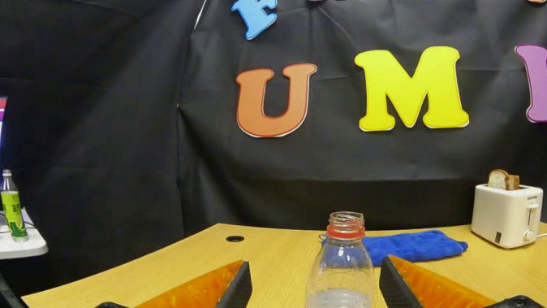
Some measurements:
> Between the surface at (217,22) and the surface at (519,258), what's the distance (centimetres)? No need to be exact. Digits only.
142
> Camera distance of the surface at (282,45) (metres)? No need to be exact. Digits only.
0.87
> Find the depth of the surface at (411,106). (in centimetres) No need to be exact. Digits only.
66
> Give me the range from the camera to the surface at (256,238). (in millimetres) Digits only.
677
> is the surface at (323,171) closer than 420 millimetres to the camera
no
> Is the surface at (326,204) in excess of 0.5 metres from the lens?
yes
